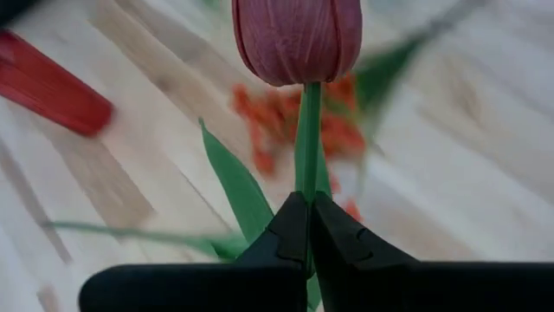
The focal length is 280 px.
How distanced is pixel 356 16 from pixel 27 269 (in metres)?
0.379

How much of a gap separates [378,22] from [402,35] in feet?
0.097

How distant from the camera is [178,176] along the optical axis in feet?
0.939

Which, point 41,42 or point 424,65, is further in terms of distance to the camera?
point 41,42

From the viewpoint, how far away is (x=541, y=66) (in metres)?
0.257

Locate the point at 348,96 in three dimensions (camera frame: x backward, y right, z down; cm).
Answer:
(-27.6, 6.6, -6.0)

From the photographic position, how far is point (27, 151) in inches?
13.24

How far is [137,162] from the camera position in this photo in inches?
11.87

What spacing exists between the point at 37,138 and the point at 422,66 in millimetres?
453

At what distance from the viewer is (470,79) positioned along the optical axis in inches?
10.42

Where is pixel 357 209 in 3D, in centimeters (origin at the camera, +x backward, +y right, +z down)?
(-24.4, 6.6, 4.6)

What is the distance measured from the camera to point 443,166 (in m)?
0.242

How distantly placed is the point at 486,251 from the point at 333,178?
131 mm

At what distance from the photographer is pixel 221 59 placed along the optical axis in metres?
0.329

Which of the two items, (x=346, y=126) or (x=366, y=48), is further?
(x=366, y=48)

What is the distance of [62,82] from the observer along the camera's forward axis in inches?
10.49

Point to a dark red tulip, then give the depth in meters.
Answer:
(298, 39), 0.084 meters

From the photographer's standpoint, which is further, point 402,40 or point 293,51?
point 402,40
